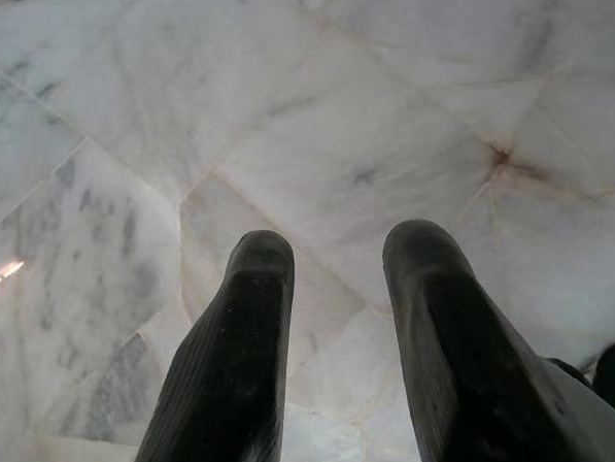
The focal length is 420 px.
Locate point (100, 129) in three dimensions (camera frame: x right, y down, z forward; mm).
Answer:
(-369, -181, 738)

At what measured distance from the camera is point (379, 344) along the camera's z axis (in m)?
0.641

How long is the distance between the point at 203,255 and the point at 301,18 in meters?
0.430

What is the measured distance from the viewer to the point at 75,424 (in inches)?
27.51

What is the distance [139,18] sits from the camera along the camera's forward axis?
75.9 cm

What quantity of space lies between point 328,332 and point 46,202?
54.3 cm

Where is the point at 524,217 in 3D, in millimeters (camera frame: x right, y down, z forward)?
(332, -21, 630)

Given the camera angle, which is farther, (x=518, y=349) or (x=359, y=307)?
(x=359, y=307)

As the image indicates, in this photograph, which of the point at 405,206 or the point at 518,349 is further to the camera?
the point at 405,206

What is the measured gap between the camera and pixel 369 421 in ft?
2.086

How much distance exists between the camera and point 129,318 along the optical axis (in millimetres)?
699

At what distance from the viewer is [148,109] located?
0.727 meters

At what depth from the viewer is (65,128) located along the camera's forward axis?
0.752 metres

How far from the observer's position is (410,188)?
65.4cm

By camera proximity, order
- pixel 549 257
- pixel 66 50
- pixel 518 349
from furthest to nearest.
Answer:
1. pixel 66 50
2. pixel 549 257
3. pixel 518 349

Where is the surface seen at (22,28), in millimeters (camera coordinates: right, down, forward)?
(-568, -403, 825)

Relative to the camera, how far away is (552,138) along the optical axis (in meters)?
0.636

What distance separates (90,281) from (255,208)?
31.4 cm

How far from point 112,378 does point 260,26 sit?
64.5 centimetres

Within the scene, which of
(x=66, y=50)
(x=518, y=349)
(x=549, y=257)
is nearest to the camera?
(x=518, y=349)

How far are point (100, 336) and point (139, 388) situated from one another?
110mm

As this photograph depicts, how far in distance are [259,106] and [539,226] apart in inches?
19.02
